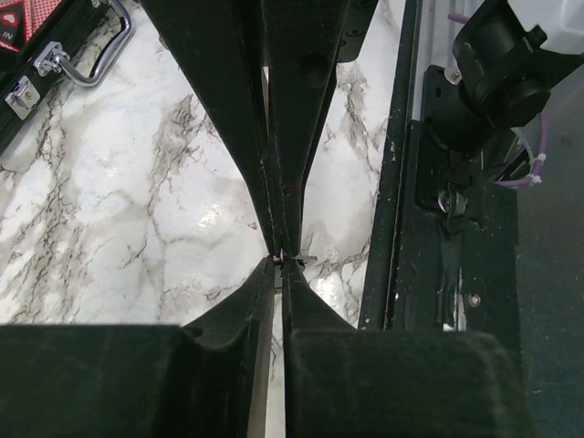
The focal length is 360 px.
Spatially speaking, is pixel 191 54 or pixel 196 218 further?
pixel 196 218

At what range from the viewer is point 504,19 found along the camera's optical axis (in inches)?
10.57

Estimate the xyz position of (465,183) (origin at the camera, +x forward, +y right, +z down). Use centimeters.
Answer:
(37.0, 17.8, -4.1)

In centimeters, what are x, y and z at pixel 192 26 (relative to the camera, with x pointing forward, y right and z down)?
(7.8, -2.3, -4.4)

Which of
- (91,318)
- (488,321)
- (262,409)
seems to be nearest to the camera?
(262,409)

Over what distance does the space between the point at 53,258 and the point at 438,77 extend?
17.43 inches

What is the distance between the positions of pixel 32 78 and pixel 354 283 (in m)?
0.32

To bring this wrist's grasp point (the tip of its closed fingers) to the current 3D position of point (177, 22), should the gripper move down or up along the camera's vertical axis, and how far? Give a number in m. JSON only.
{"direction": "up", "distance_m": 0.063}

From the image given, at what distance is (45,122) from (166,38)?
0.31 meters

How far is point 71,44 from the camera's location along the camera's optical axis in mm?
330

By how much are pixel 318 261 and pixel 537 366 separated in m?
0.21

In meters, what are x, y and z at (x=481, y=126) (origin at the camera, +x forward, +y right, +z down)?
(0.338, 0.178, -0.092)

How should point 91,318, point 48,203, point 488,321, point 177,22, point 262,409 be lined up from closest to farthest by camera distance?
point 177,22 < point 262,409 < point 91,318 < point 48,203 < point 488,321

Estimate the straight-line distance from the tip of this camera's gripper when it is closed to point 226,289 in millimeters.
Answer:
154

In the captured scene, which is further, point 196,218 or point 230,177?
point 230,177

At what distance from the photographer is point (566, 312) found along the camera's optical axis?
0.34 metres

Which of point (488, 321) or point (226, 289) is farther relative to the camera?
point (488, 321)

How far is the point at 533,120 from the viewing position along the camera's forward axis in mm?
436

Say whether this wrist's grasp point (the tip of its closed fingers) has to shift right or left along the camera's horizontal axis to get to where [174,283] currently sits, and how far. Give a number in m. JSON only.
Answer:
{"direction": "left", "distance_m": 0.089}

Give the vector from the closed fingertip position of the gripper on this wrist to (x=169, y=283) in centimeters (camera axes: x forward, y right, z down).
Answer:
(13.4, -9.3, 2.9)

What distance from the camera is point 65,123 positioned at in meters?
0.32

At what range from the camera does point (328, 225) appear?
1.086ft

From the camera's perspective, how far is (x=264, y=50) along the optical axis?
9.1 centimetres

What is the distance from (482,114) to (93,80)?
0.36 meters

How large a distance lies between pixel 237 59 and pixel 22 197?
11.41 inches

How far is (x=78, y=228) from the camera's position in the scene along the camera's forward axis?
0.29m

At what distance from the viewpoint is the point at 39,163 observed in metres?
0.30
